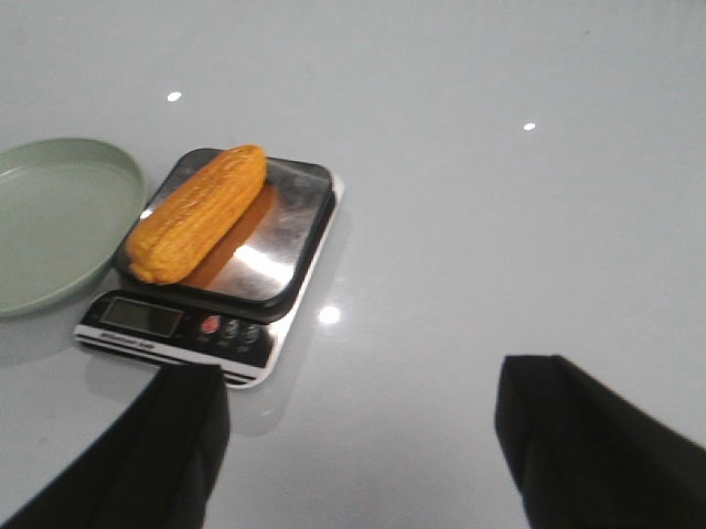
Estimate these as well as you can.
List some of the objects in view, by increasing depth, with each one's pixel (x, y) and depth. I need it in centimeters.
orange corn cob: [168, 245], 35.2 cm
black digital scale: [236, 311], 37.4 cm
light green plate: [66, 205], 47.9 cm

